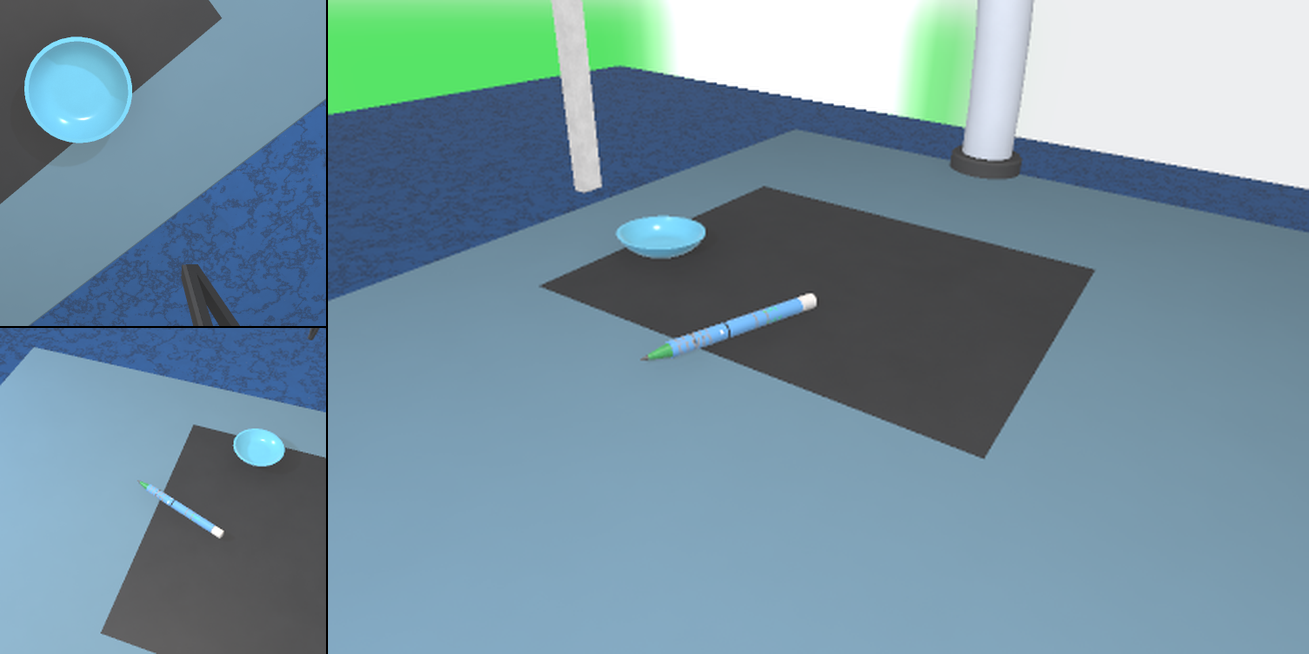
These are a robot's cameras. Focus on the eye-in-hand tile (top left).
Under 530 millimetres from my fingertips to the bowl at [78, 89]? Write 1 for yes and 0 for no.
1
